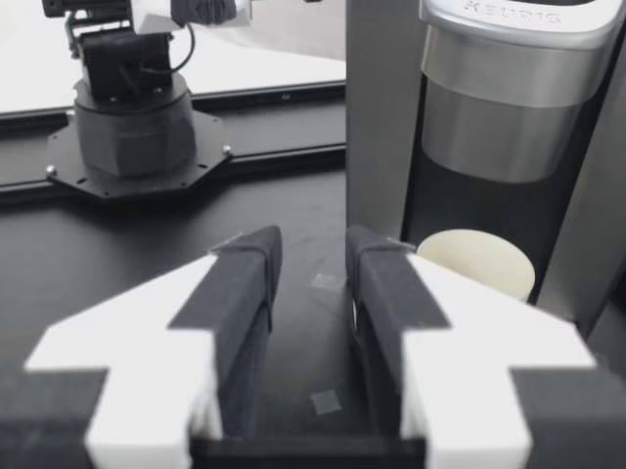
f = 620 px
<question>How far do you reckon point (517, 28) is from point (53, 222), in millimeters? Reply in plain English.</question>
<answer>Going straight from point (517, 28) to point (53, 222) covers 509 millimeters.</answer>
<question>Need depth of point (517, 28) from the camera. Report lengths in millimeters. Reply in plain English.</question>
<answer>The distance between the lens and point (517, 28) is 303 millimeters.</answer>
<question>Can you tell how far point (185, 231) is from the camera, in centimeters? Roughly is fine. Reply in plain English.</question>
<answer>The camera is separated from point (185, 231) by 64 centimeters.</answer>
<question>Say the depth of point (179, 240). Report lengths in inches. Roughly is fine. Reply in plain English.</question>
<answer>In camera coordinates, point (179, 240) has a depth of 25 inches.</answer>
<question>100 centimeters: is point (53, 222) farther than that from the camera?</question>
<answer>no</answer>
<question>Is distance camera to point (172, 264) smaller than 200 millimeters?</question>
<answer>no</answer>
